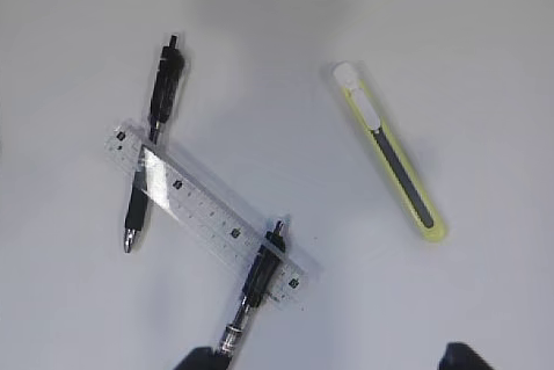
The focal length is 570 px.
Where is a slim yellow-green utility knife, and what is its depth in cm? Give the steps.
Position in the image: (400, 171)
Endpoints: (341, 63), (439, 240)
Apparent size = √((439 - 341)² + (240 - 63)²) = 202 px
True size ≈ 12.9 cm
Depth = focal length · true size / apparent size = 570 · 12.9 / 202 = 36.4 cm
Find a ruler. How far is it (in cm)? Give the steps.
Position in the image: (173, 188)
Endpoints: (107, 138), (301, 291)
Apparent size = √((301 - 107)² + (291 - 138)²) = 247 px
True size ≈ 16.3 cm
Depth = focal length · true size / apparent size = 570 · 16.3 / 247 = 37.6 cm
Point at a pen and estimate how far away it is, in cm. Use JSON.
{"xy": [170, 60], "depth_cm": 37.5}
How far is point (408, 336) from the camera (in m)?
0.362
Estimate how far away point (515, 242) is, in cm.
35.8
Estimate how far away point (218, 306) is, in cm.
37.5
